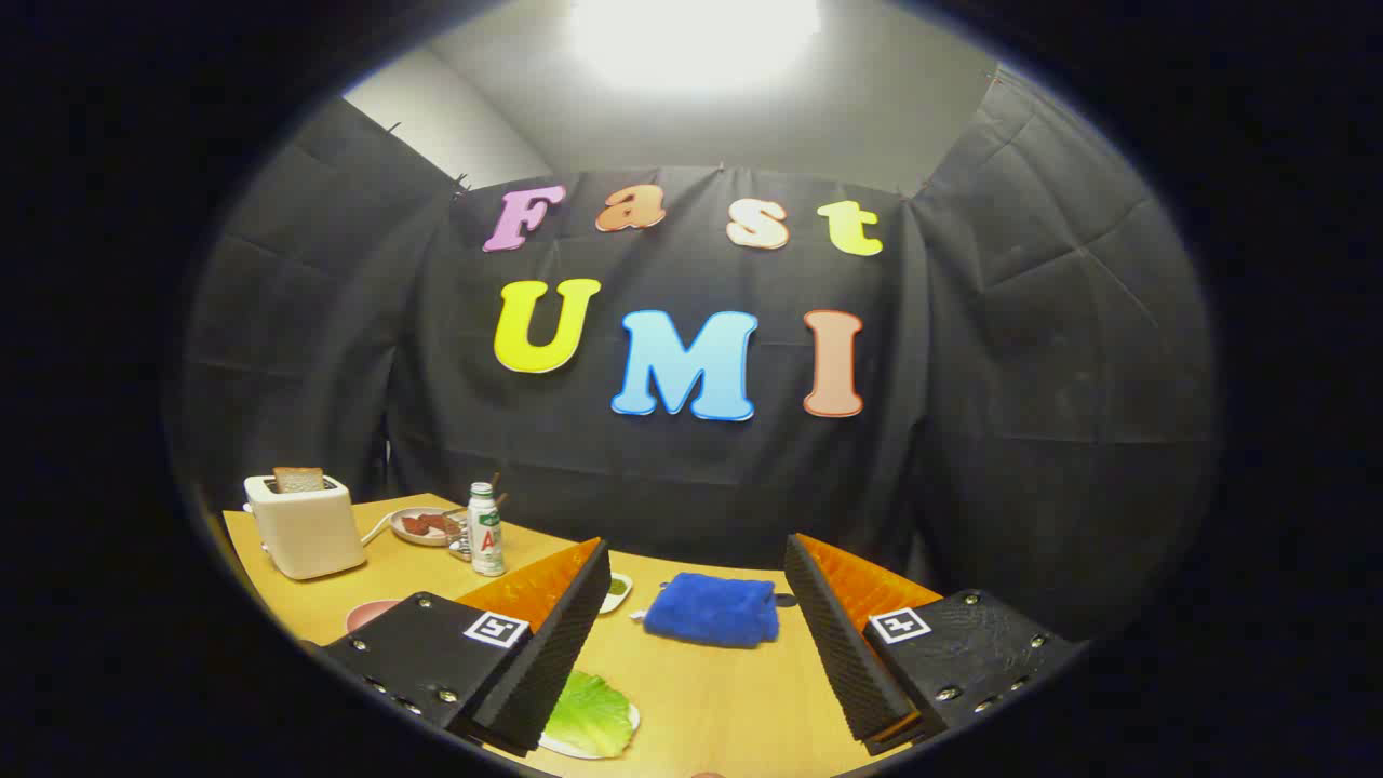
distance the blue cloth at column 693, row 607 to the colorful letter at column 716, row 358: 623 mm
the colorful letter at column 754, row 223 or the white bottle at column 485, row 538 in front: the white bottle
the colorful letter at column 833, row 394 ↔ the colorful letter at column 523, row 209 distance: 1220 mm
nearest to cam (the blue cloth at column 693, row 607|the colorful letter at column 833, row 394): the blue cloth
